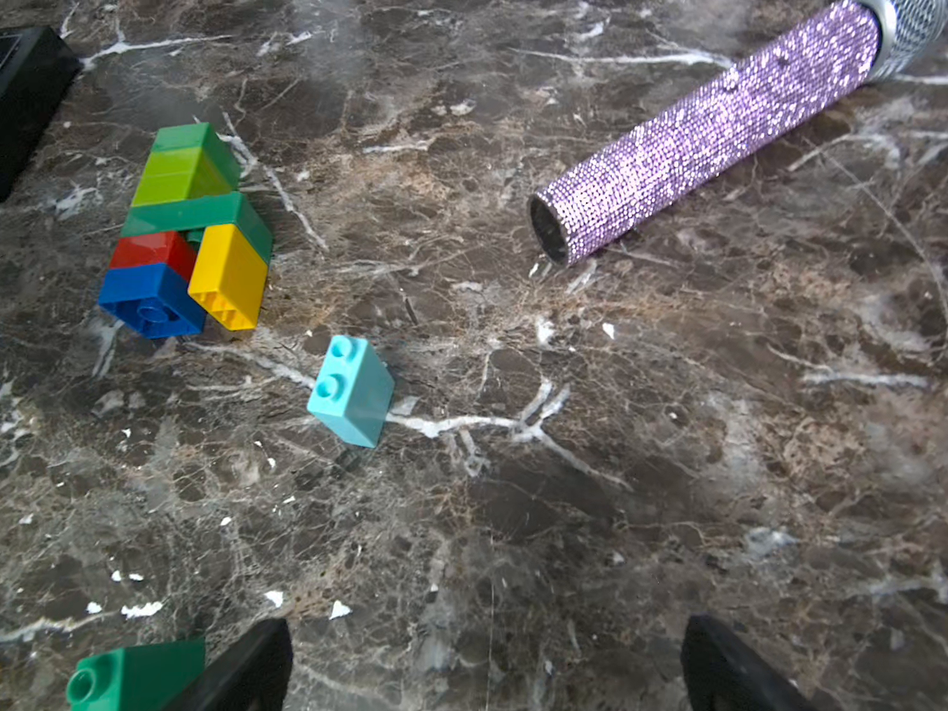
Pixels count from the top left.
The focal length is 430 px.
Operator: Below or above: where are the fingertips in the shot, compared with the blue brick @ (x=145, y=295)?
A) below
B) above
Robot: A
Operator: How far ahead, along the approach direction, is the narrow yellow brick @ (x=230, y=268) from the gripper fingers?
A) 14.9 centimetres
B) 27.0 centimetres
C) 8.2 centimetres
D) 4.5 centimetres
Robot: A
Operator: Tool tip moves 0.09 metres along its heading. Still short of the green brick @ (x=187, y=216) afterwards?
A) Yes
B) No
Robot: A
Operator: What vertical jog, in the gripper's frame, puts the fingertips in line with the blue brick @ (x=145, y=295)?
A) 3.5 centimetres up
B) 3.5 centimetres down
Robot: A
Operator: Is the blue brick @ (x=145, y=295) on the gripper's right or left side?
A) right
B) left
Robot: B
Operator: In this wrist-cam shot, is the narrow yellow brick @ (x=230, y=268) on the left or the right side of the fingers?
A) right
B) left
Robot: B
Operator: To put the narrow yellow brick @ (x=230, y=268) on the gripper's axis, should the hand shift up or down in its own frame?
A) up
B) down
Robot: A
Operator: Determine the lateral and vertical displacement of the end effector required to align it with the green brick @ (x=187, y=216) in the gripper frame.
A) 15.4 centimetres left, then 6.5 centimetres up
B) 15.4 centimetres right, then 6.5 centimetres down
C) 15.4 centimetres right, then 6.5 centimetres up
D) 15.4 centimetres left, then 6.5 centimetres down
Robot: A
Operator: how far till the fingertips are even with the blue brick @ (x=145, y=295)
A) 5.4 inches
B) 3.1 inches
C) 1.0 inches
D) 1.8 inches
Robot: A
